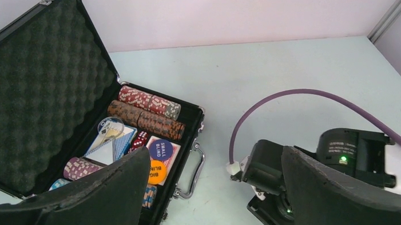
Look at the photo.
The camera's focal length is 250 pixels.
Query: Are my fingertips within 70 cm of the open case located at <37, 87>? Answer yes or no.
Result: Yes
